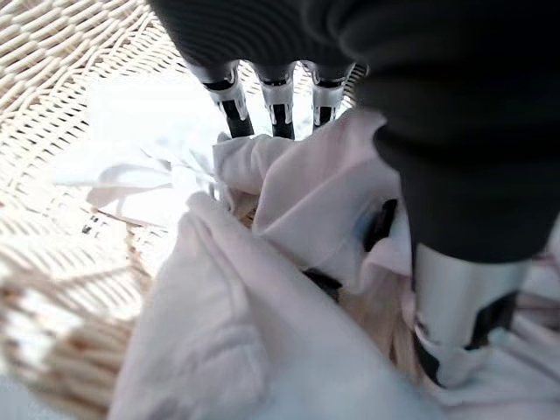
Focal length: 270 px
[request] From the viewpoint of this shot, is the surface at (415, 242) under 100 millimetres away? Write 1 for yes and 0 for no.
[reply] 1
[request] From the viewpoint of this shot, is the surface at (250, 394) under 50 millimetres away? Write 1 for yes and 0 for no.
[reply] 0
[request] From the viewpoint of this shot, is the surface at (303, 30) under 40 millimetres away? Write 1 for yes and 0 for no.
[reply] 0
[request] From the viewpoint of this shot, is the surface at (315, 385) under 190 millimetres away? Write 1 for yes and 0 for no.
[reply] 1
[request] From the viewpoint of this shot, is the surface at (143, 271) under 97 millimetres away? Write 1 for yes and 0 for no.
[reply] 0
